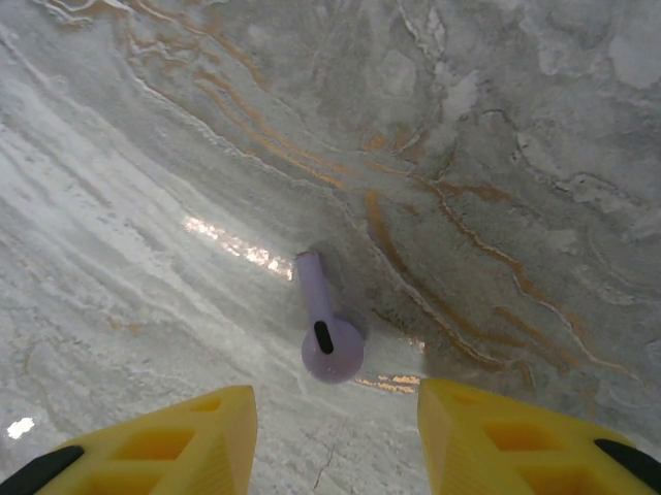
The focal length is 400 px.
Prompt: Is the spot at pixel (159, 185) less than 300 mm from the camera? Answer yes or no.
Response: yes

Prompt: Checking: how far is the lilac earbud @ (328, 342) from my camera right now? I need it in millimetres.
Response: 92 mm

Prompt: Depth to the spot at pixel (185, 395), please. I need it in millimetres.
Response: 128 mm

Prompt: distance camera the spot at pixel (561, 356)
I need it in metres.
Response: 0.091 m

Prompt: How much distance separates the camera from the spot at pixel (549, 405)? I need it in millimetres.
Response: 96 mm

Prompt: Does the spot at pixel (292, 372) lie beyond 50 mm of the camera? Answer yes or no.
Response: yes

